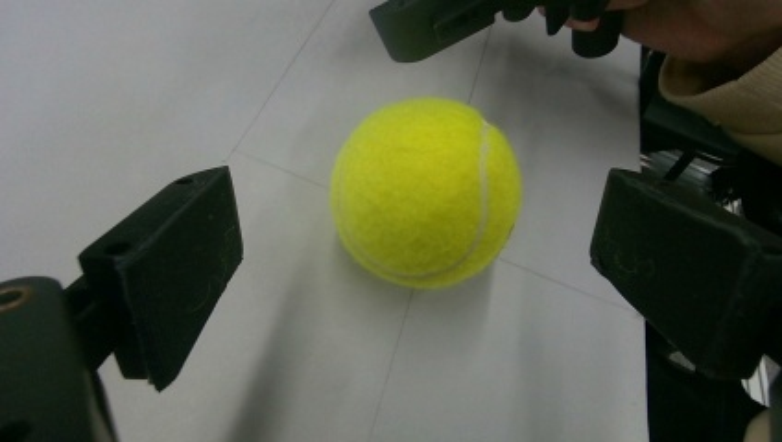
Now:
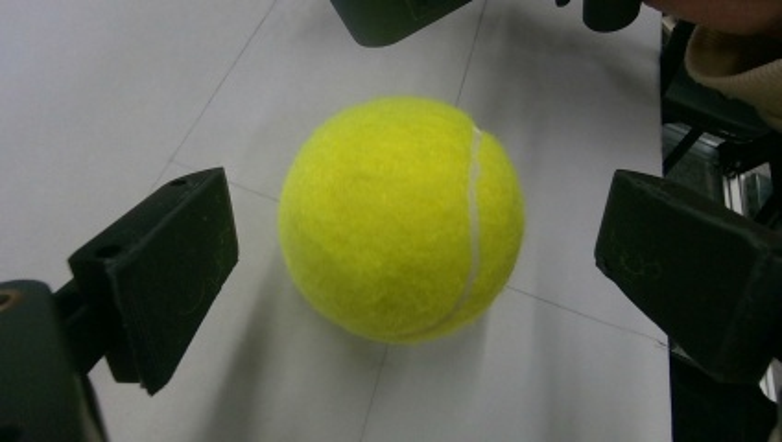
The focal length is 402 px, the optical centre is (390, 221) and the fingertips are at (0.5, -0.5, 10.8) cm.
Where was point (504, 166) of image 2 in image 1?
[506, 148]
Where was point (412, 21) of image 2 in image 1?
[436, 43]
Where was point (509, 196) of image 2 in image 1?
[510, 169]
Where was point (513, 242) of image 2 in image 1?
[514, 202]
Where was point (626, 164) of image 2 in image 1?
[617, 165]
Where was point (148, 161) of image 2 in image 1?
[215, 150]
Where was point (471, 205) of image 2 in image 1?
[482, 172]
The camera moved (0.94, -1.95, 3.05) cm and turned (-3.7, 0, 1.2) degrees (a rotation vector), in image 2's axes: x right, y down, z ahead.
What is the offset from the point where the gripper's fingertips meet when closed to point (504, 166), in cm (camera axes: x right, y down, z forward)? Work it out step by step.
Same point in image 1: (506, 148)
Lens distortion: small
With the camera's turn undone = (506, 148) rotated by (3.7, 0, -1.2) degrees = (506, 118)
Disparity in y = 118 - 166 = -48 px
Pixels from centre = 118 - 221 = -103 px
Depth = (focal length * move down - pixels from centre * move ahead) / disparity = (402 * (-1.95) - (-103) * 3.05) / (-48) = (-783.9 - (-314.15)) / (-48) = -469.75 / (-48) = 9.8 cm
Right of the camera = (x - centre x) * depth / focal length = (504 - 390) * 9.8 / 402 = 2.8 cm
Down from the camera = (y - centre y) * depth / focal length = (166 - 221) * 9.8 / 402 = -1.3 cm
Offset = (right, down, depth) - fingertips = (2.8, -1.3, 9.8) - (0.5, -0.5, 10.8) = (2.3, -0.8, -1.0) cm
Would closing now pinch that exact spot? maybe
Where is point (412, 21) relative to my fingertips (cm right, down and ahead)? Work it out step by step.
Same point in image 1: (436, 43)
Lens distortion: small
With the camera's turn undone = (436, 43) rotated by (3.7, 0, -1.2) degrees = (433, 10)
Disparity in x = 433 - 412 = 21 px
Pixels from centre = 433 - 390 = 43 px
Depth = (focal length * move right - pixels from centre * move ahead) / disparity = (402 * 0.94 - 43 * 3.05) / 21 = (377.88 - 131.15) / 21 = 246.73 / 21 = 11.7 cm
Right of the camera = (x - centre x) * depth / focal length = (412 - 390) * 11.7 / 402 = 0.6 cm
Down from the camera = (y - centre y) * depth / focal length = (21 - 221) * 11.7 / 402 = -5.8 cm
Offset = (right, down, depth) - fingertips = (0.6, -5.8, 11.7) - (0.5, -0.5, 10.8) = (0.1, -5.3, 0.9) cm
Would closing now pinch that exact spot? no
